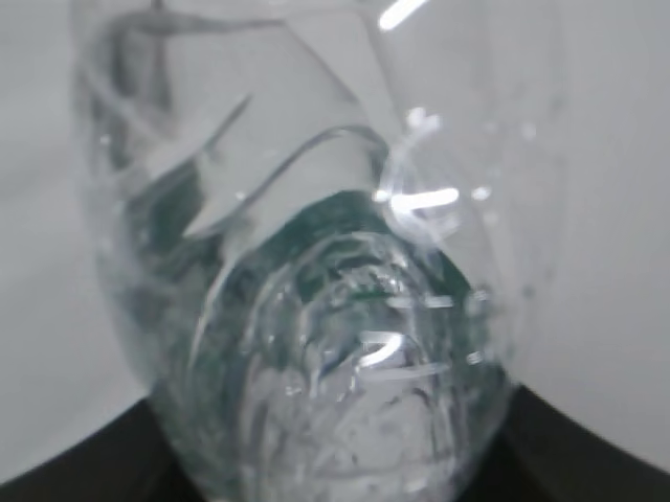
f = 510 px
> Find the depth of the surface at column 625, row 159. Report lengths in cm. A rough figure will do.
Approximately 26 centimeters.
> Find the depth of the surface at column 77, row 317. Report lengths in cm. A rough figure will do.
Approximately 23 centimeters.
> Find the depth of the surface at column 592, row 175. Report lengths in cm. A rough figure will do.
Approximately 26 centimeters.
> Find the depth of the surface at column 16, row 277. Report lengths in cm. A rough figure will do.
Approximately 23 centimeters.
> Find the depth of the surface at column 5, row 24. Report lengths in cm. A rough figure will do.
Approximately 23 centimeters.
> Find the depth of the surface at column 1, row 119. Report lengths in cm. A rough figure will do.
Approximately 23 centimeters.
